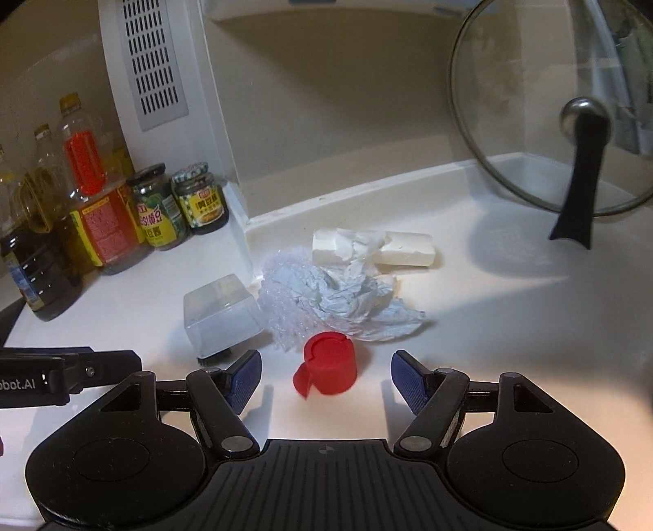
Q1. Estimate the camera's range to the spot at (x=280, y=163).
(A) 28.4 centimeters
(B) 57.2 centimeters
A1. A

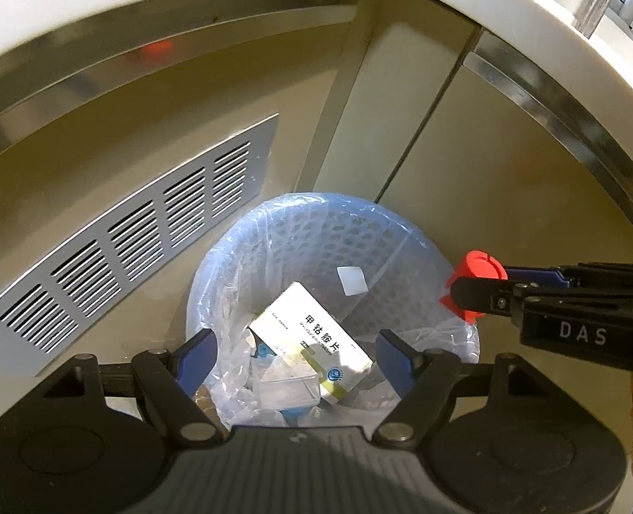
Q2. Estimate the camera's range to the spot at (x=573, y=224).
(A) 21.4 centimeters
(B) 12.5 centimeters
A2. A

